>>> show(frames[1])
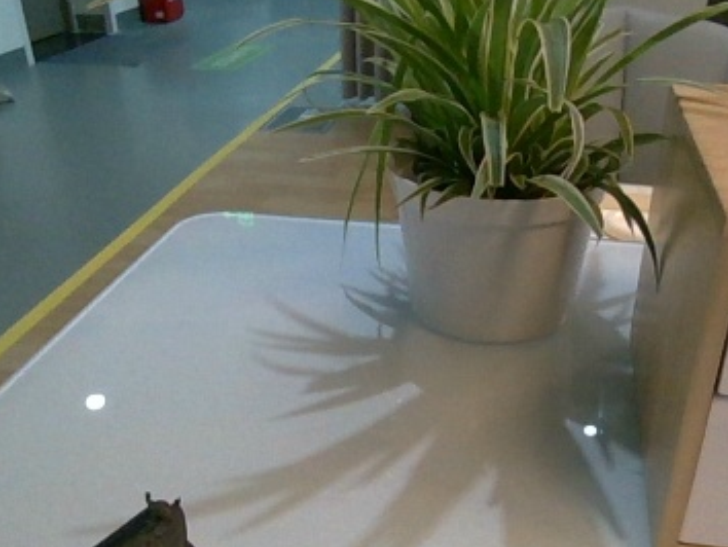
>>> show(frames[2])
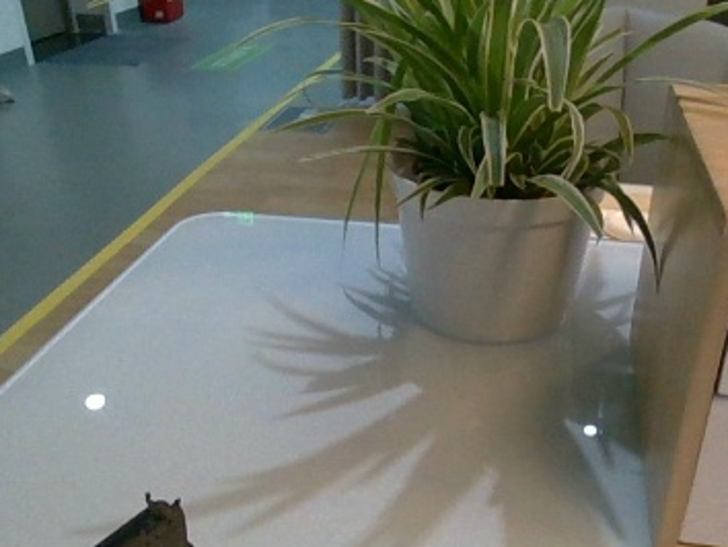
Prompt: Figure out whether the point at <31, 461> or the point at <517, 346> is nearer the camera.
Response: point at <31, 461>

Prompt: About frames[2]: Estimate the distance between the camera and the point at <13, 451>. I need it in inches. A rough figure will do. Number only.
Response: 22

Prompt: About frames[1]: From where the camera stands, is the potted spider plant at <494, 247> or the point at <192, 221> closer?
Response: potted spider plant at <494, 247>

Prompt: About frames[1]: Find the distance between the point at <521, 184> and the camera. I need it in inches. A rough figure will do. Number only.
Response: 23

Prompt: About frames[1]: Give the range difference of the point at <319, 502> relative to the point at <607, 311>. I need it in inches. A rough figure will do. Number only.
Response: -8

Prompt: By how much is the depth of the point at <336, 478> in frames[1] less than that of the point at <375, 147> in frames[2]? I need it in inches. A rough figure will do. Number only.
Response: 5

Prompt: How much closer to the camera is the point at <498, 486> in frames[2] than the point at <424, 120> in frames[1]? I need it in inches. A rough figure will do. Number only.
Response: 4

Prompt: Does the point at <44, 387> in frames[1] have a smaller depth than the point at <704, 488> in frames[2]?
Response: no

